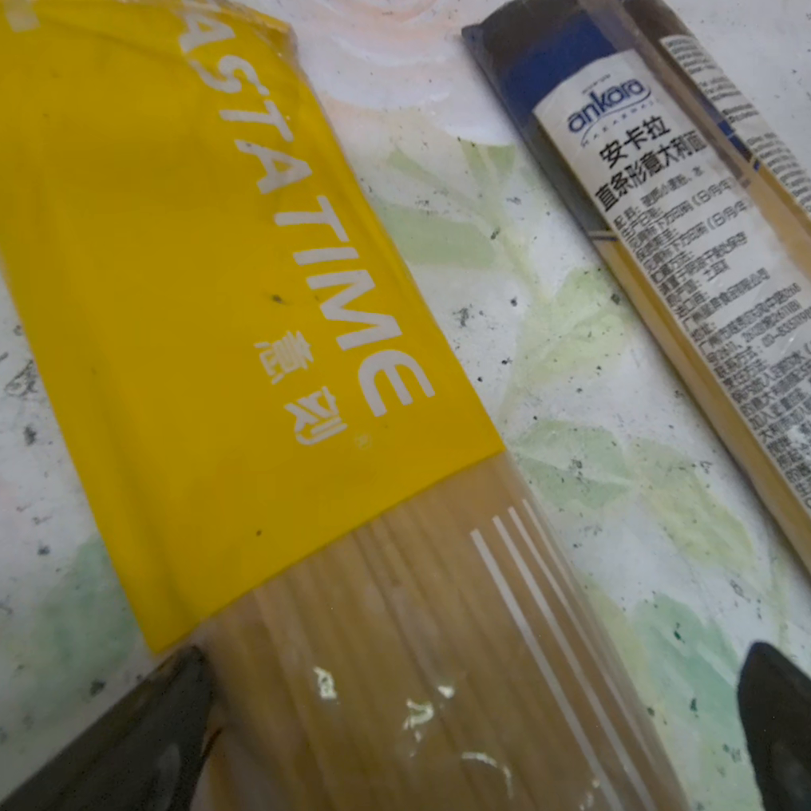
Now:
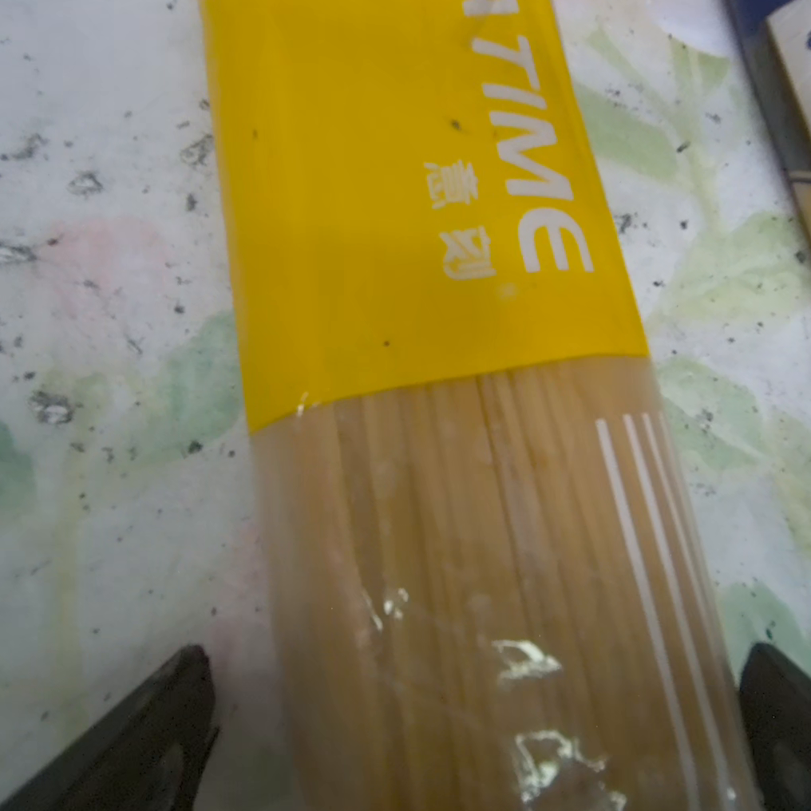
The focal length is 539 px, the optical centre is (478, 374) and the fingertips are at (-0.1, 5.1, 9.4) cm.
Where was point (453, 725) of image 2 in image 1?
out of view
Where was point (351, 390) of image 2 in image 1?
[239, 590]
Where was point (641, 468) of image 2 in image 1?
[519, 561]
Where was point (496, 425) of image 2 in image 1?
[381, 571]
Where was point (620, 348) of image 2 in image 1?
[477, 455]
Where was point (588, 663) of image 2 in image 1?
[517, 761]
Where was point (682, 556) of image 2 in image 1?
[577, 619]
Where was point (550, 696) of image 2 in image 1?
[490, 808]
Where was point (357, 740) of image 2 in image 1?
out of view
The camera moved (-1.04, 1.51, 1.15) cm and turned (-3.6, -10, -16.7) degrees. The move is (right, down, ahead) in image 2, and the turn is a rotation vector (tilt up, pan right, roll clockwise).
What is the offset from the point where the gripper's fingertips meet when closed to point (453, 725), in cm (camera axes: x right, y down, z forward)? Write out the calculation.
In image 1: out of view, so can't triangulate
Depth ≈ 7.8 cm
Right of the camera ≈ -0.4 cm
Down from the camera ≈ 4.7 cm
From the fingertips = (right, down, depth) − fingertips = (-0.4, 4.7, 7.8) − (-0.1, 5.1, 9.4) = (-0.3, -0.4, -1.6) cm
Between the fingers? maybe
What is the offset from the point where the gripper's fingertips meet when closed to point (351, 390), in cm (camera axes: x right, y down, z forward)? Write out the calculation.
In image 1: (239, 590)
Lens distortion: small, but non-square pixels can throw off triangulation
Depth ≈ 8.6 cm
Right of the camera = (x − centre x) × depth ÷ focal length = (351 − 478) × 8.6 ÷ 539 = -2.0 cm
Down from the camera = (y − centre y) × depth ÷ focal length = (390 − 374) × 8.6 ÷ 539 = 0.3 cm
From the fingertips = (right, down, depth) − fingertips = (-2.0, 0.3, 8.6) − (-0.1, 5.1, 9.4) = (-1.9, -4.8, -0.8) cm
Between the fingers? no
